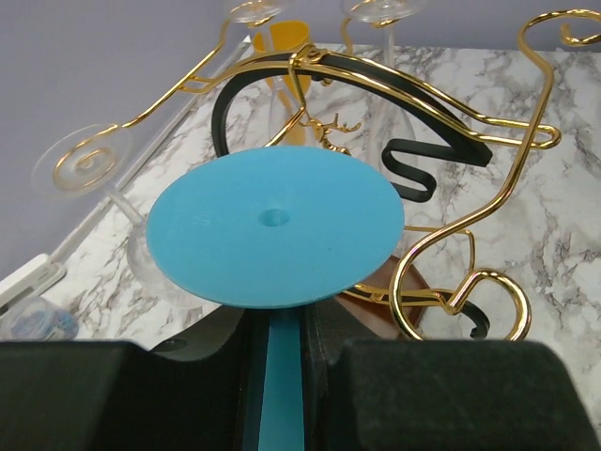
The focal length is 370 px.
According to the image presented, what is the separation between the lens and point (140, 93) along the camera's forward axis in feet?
2.17

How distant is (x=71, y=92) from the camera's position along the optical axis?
54.8 centimetres

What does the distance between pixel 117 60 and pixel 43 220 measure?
28.4cm

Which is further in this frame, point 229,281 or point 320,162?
point 320,162

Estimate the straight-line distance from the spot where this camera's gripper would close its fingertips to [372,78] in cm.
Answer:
12.0

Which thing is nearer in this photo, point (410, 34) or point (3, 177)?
point (3, 177)

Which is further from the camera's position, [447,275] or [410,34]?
[410,34]

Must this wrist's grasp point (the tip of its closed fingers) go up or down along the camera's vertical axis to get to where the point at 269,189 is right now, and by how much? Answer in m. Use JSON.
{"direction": "up", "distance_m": 0.032}

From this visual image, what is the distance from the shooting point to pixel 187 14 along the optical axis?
2.358 feet

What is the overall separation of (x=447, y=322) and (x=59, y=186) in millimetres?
374

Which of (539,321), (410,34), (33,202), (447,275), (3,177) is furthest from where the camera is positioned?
(410,34)

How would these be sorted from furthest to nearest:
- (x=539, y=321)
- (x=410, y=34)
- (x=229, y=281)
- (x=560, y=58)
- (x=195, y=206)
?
(x=410, y=34) → (x=560, y=58) → (x=539, y=321) → (x=195, y=206) → (x=229, y=281)

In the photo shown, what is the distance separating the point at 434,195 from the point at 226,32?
63.7cm

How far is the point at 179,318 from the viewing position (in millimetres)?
457

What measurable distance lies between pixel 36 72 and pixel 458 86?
65.0 cm

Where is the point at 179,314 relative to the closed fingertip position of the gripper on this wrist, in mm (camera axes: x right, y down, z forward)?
(-149, 87, 311)

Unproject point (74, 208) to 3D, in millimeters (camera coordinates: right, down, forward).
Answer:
(-373, -36, 593)

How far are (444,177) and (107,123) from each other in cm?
54.7

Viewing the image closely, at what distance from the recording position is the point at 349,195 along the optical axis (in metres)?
0.12

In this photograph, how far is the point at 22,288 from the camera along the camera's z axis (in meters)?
0.50

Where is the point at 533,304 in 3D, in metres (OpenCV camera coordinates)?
(0.247, 0.080, 0.391)

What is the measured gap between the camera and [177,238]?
103mm

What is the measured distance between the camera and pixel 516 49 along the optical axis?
68.7 centimetres

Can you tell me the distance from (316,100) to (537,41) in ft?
1.38

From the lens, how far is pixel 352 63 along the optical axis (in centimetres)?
20.3

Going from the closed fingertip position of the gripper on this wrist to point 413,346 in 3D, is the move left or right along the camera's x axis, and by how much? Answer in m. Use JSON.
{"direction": "right", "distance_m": 0.017}

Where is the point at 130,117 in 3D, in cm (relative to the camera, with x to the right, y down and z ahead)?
(-31.0, -20.1, 65.4)
